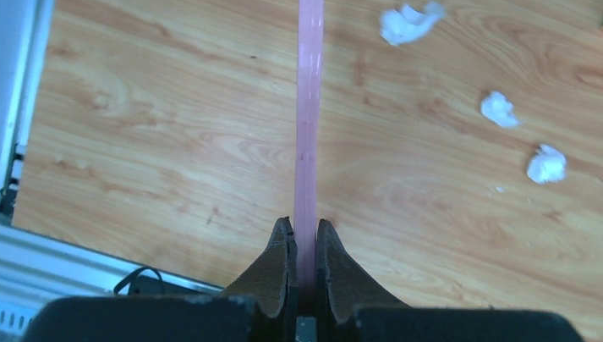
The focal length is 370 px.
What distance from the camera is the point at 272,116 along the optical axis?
0.40 meters

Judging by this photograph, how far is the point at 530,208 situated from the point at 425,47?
223 mm

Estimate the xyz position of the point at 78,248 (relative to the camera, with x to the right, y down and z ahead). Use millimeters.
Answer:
(-257, 89, 423)

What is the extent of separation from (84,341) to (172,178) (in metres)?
0.40

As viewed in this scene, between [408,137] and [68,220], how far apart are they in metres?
0.39

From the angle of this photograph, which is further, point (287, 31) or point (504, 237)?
point (504, 237)

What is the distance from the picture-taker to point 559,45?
389 mm

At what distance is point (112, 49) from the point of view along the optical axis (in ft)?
1.28

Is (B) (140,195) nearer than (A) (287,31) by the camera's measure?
No

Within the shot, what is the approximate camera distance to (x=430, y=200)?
0.41 m

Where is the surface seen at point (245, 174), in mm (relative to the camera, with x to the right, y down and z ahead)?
(-62, 5, 410)

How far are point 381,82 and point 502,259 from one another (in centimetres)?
25.5

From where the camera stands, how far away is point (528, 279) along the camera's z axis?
0.43m

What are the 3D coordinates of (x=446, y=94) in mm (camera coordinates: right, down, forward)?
(158, -83, 397)

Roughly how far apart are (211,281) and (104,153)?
0.19 m

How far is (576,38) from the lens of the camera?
38.7cm

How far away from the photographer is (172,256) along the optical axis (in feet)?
1.39

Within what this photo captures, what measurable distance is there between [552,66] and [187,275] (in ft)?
1.55

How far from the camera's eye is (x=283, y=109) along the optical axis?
40.0cm

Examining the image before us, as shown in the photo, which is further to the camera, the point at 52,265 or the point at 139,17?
the point at 52,265

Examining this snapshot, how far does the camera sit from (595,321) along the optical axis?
1.431 ft
